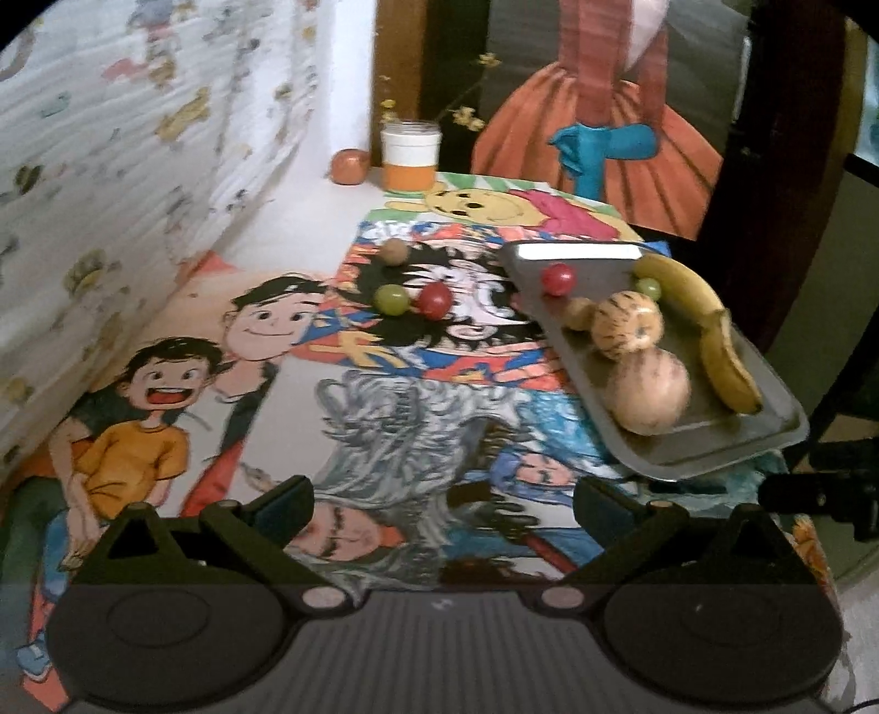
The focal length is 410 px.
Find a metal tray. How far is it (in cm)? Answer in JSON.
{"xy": [715, 456], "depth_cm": 21.1}
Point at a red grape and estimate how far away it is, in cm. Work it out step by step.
Position in the image: (435, 301)
Edge pixels: (422, 289), (448, 312)
Apparent size = √((448 − 422)² + (312 − 289)²) = 35 px
True size ≈ 2.6 cm
Depth = focal length × true size ÷ apparent size = 410 × 2.6 ÷ 35 = 30.5 cm
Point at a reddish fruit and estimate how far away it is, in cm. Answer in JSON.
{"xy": [349, 166], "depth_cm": 55.8}
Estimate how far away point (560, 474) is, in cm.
20.4
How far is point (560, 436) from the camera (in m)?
0.228
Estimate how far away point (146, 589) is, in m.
0.049
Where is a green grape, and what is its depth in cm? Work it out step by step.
Position in the image: (391, 300)
Edge pixels: (373, 300), (411, 300)
Apparent size = 411 − 373 = 38 px
True size ≈ 2.8 cm
Depth = focal length × true size ÷ apparent size = 410 × 2.8 ÷ 38 = 30.2 cm
